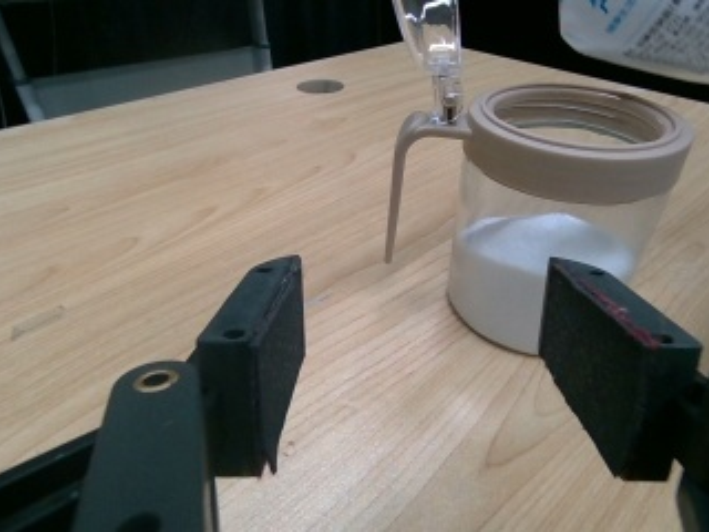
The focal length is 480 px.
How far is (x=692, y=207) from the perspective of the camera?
299 mm

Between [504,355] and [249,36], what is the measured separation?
5.741 feet

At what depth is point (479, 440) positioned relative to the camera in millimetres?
171

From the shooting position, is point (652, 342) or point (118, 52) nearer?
point (652, 342)

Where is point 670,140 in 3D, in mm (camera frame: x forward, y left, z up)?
(154, -105, 42)

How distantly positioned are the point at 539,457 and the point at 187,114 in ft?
1.32

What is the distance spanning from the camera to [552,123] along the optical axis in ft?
0.66

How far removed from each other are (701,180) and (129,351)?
37.6 cm

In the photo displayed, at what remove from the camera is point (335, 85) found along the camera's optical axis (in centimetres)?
50.7

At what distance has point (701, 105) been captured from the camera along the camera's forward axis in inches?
17.89

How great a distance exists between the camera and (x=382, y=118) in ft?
1.40

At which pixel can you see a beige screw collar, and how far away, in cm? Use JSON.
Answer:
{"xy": [568, 174], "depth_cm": 15.0}

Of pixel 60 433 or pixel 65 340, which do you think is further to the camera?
pixel 65 340

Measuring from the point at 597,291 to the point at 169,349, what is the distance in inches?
7.04

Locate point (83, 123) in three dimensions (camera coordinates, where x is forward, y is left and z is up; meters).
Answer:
(0.422, 0.232, 0.123)

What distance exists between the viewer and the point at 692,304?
226mm

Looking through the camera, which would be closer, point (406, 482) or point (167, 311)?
point (406, 482)

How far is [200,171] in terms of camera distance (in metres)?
0.35
